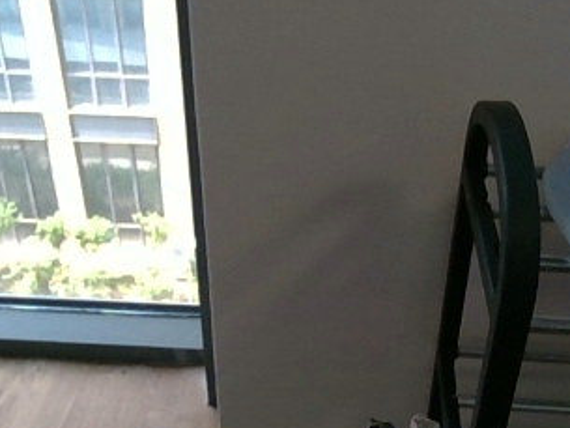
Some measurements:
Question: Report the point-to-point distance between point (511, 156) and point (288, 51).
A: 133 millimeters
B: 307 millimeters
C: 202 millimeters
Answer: C

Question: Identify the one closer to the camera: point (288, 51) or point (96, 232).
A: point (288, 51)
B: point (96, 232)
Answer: A

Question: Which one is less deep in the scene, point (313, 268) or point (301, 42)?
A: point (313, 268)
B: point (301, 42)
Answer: B

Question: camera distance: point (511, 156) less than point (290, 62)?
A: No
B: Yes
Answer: B

